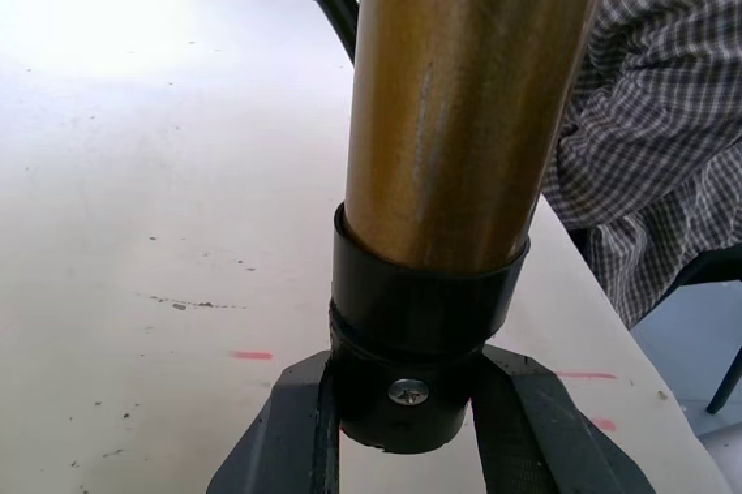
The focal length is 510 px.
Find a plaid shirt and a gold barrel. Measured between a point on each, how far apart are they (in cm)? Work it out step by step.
Plaid shirt: at (670, 97), depth ~ 53.7 cm
Gold barrel: at (462, 84), depth ~ 5.8 cm
Offset in the image plane ~ 38.6 cm
Depth offset = 53.7 - 5.8 = 47.9 cm
Total distance = sqrt(offset in the image plane**2 + depth offset**2) = sqrt(38.6**2 + 47.9**2) = 61.5 cm
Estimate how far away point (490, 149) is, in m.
0.062
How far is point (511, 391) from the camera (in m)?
0.075
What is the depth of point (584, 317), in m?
0.198
